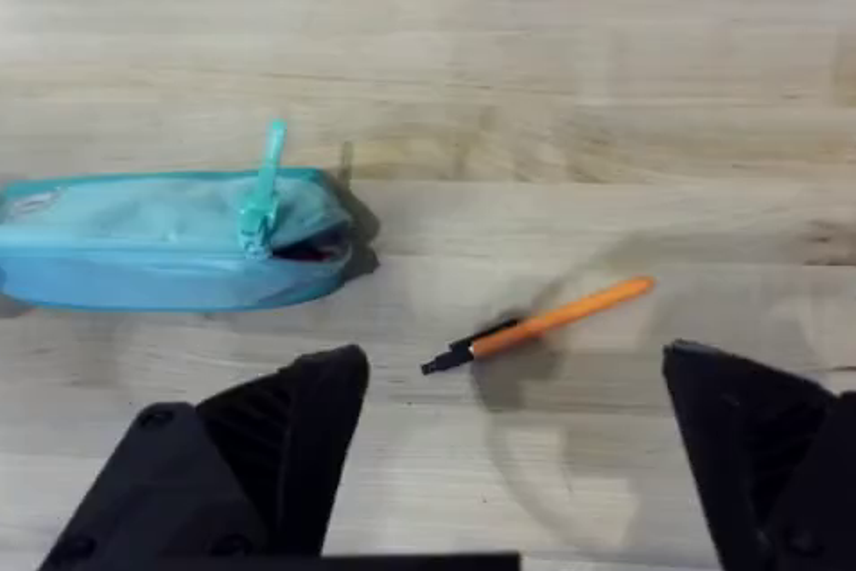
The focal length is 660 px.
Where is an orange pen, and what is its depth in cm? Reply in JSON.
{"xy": [515, 331], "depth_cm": 38.7}
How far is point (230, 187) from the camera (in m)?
0.35
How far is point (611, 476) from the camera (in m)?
0.39
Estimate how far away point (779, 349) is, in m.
0.38
